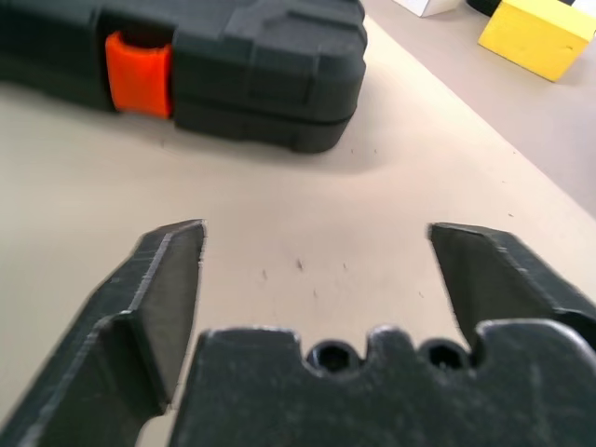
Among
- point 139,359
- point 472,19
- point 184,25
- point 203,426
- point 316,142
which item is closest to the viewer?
point 203,426

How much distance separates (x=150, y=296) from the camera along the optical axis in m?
0.065

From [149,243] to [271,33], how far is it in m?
0.152

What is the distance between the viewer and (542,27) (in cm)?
38.2

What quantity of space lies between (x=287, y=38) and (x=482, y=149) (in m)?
0.180

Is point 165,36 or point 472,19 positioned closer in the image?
point 165,36

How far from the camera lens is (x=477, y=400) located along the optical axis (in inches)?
1.79

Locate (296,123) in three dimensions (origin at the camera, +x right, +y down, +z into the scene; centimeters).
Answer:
(0.1, -5.5, 20.7)

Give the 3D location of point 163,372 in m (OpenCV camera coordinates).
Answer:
(-0.024, 0.028, 0.067)

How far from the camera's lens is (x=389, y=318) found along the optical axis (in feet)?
0.547

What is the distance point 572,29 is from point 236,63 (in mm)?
384

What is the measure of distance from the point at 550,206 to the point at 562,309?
9.71 inches

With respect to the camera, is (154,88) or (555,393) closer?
(555,393)

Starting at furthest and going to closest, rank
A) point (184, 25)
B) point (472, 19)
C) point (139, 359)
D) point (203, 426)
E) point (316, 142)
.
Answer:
point (472, 19)
point (316, 142)
point (184, 25)
point (139, 359)
point (203, 426)

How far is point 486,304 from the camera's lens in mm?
77

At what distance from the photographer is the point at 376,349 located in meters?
0.055

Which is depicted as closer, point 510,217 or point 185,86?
point 185,86

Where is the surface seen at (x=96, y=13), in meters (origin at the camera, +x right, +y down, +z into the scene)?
(-0.095, -0.099, 0.174)

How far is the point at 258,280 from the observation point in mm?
164

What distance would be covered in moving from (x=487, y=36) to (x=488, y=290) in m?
0.438

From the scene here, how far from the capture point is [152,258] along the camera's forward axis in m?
0.072

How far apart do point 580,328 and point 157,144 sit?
20.2 centimetres

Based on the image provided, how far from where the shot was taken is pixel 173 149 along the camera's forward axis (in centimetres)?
20.8
